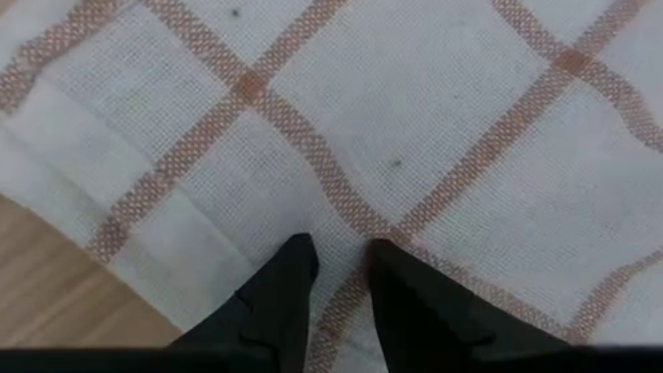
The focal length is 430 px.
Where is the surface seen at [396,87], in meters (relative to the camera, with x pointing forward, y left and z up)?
(0.108, -0.016, 0.024)

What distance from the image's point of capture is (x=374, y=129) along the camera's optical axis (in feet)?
0.353

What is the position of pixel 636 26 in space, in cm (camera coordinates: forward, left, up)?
(11.8, -8.0, 4.2)

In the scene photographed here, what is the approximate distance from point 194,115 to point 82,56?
1.09 inches

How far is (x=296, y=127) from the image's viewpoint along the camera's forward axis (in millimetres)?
103

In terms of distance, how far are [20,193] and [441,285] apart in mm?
91

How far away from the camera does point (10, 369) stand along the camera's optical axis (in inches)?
1.28

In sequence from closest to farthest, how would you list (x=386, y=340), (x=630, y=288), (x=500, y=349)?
(x=500, y=349) < (x=386, y=340) < (x=630, y=288)

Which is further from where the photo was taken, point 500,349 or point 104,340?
point 104,340

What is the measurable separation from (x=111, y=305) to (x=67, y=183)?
0.097 ft

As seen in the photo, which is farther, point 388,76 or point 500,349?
point 388,76

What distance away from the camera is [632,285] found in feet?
0.407

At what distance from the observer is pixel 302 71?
103mm

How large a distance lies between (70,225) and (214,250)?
0.033 m

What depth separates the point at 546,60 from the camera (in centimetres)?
11.5

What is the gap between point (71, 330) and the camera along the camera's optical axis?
95mm

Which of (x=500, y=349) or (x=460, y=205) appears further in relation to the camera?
(x=460, y=205)

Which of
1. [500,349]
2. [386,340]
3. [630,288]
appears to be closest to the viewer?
[500,349]

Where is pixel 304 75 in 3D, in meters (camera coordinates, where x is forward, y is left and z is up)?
(0.103, 0.007, 0.026)

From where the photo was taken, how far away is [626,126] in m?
0.121

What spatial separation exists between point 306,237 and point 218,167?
0.027 meters

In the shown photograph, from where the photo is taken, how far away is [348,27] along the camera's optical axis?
0.342ft

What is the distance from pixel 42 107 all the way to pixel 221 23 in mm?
44
